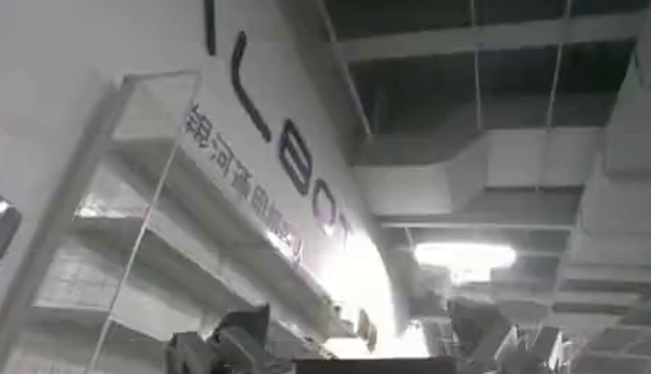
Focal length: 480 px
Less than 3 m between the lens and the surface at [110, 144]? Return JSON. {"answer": true}
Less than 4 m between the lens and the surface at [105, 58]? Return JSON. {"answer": true}
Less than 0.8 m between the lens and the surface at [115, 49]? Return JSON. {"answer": false}
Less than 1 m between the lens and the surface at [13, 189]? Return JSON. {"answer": false}
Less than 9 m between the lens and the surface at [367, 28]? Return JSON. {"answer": true}
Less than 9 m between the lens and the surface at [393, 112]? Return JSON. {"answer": true}
